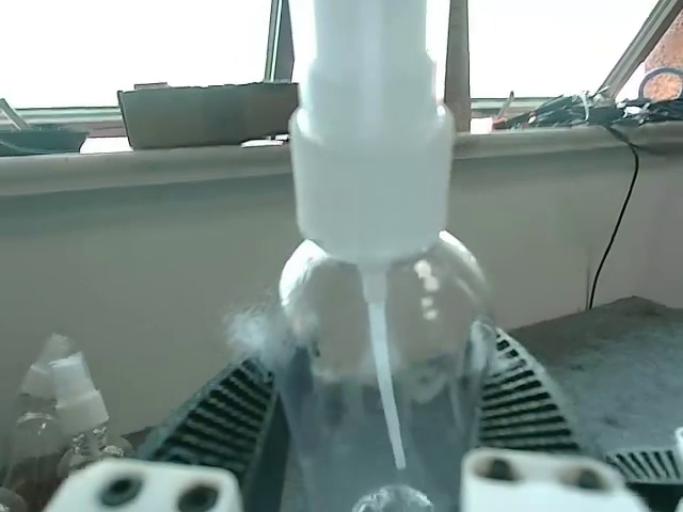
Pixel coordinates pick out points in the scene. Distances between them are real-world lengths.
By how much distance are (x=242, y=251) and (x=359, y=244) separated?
0.41 m

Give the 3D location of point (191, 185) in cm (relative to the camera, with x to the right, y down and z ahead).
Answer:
(-13.9, -6.5, 44.8)

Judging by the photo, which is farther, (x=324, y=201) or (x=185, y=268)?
(x=185, y=268)

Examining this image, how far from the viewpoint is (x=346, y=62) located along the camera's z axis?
6.5 cm

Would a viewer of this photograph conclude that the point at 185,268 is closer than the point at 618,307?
Yes

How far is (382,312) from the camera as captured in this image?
3.16 inches

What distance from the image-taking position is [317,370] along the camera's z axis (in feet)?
0.28

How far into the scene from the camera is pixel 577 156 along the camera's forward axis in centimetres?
66.4

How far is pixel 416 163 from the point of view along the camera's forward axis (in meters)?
0.07

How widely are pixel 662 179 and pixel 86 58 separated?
0.92m

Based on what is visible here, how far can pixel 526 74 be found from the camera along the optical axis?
886 mm

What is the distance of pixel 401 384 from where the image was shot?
0.277 ft

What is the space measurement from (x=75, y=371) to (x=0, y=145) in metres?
0.21

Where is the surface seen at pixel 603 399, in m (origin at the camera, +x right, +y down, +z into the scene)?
(0.224, 0.123, 0.412)

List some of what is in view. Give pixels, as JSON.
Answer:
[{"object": "clear bottle", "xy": [384, 362]}]

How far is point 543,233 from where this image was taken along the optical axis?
2.152 feet

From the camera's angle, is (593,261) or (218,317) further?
(593,261)
